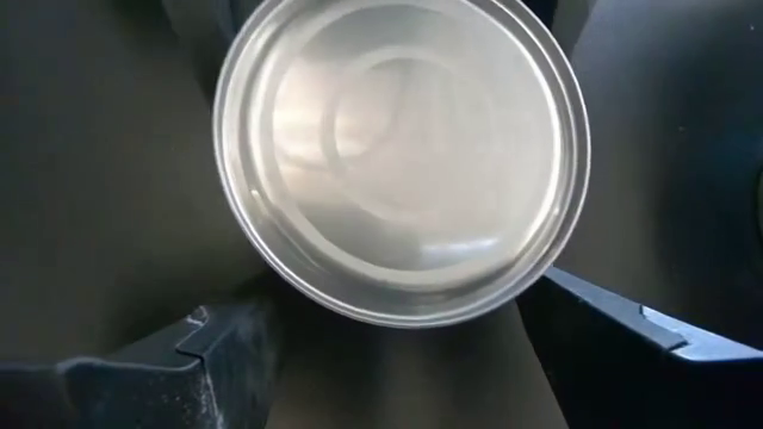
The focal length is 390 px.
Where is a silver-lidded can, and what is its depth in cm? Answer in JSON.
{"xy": [403, 147], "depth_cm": 9.1}
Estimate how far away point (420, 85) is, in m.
0.092
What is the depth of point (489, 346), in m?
0.115
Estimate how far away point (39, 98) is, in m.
0.103
